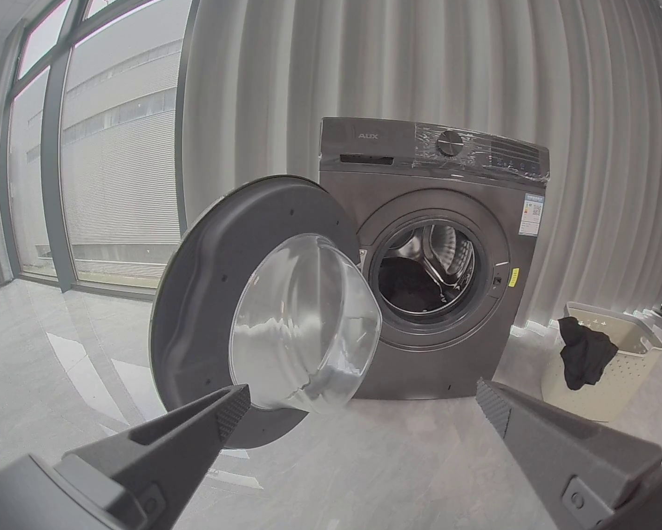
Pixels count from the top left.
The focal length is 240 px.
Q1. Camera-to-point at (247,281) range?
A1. 28.1 cm

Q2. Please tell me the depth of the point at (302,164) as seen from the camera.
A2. 92.0 cm

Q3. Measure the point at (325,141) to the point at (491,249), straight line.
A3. 48.9 cm

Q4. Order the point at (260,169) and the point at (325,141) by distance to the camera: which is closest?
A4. the point at (325,141)

